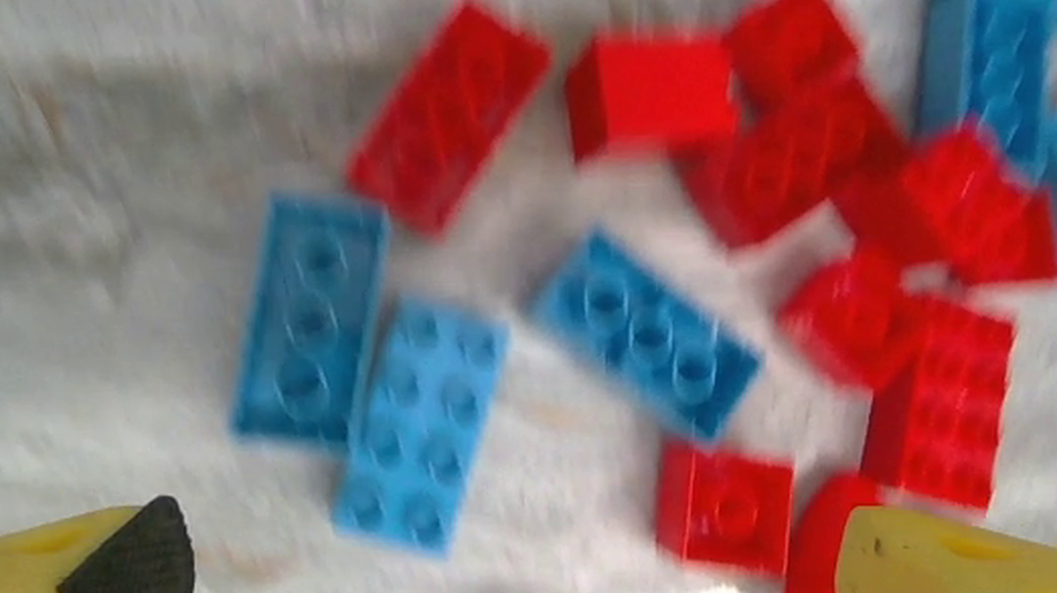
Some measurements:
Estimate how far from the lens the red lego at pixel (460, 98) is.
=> About 22.4 cm
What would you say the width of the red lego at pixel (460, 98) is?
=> About 3.2 cm
